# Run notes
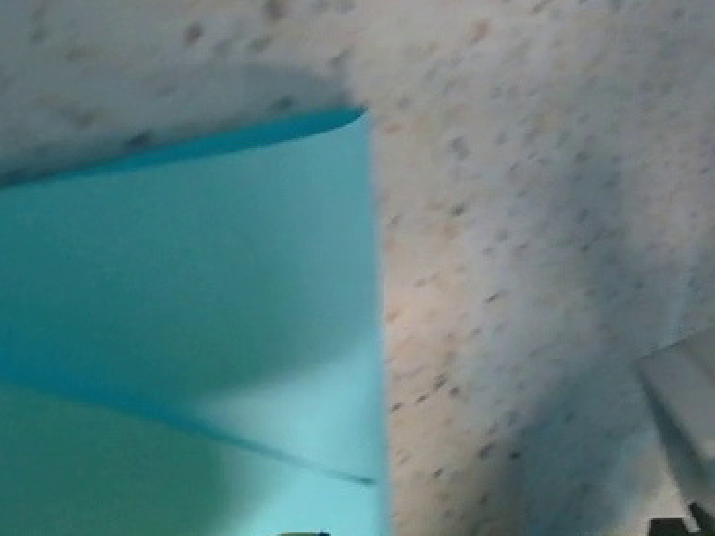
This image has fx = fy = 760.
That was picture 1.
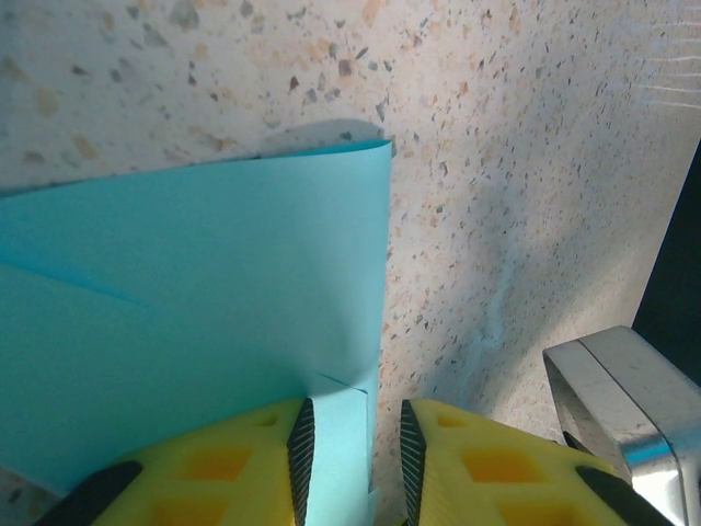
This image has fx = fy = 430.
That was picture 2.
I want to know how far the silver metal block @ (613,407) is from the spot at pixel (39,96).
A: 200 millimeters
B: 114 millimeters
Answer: B
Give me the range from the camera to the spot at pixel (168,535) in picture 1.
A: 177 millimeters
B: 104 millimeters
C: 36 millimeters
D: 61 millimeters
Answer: B
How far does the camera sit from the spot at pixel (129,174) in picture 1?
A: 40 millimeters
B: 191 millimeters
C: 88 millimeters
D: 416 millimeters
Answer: C
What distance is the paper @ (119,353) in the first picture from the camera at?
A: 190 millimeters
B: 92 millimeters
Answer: B
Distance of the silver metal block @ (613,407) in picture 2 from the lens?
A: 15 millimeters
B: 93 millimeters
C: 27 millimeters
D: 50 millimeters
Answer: B
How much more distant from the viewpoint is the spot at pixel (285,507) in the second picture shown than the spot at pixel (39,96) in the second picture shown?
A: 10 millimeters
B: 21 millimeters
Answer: B
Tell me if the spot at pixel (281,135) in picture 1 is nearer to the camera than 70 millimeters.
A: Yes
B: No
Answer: B
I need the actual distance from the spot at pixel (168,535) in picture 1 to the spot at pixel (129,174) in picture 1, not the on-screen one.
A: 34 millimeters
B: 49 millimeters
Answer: B
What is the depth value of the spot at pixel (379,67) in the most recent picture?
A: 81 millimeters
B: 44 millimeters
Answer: A
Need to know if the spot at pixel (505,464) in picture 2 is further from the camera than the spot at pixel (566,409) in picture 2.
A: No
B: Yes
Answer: A
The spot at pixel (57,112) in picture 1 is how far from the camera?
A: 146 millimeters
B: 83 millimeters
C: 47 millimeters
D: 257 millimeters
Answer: B
